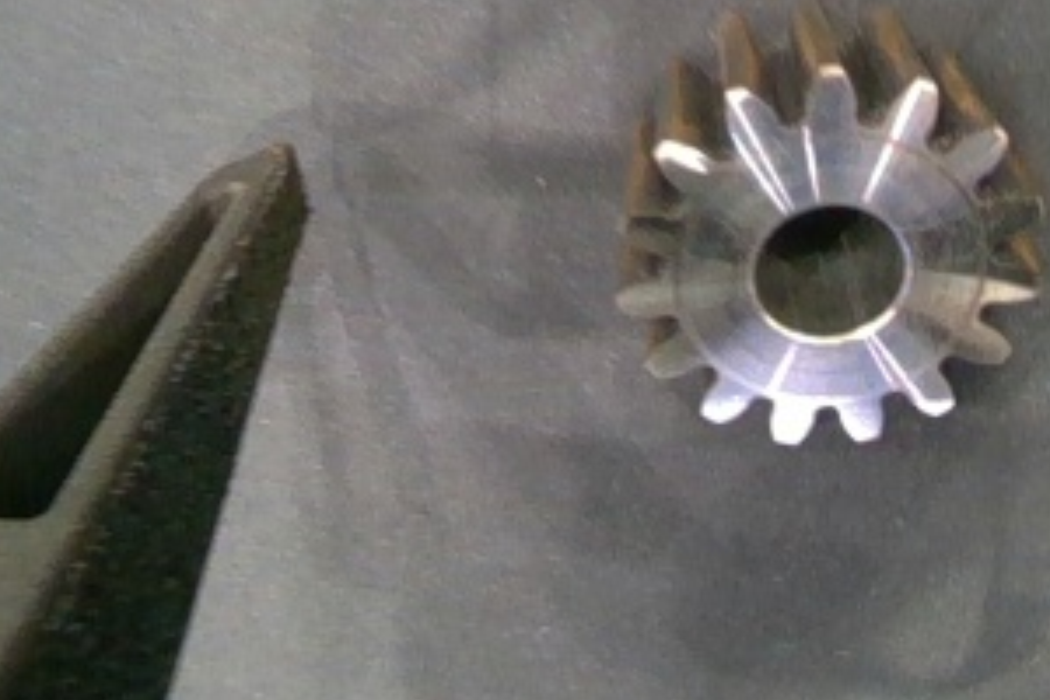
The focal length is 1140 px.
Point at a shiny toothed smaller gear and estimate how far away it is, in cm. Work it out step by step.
Location: (831, 208)
Edges: (628, 209), (1029, 243)
Size in pixels = √((1029 - 628)² + (243 - 209)²) = 402 px
True size ≈ 4.1 cm
Distance from the camera = focal length · true size / size in pixels = 1140 · 4.1 / 402 = 11.6 cm
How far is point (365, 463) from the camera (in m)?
0.159
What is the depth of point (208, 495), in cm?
9.7
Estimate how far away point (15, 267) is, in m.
0.145
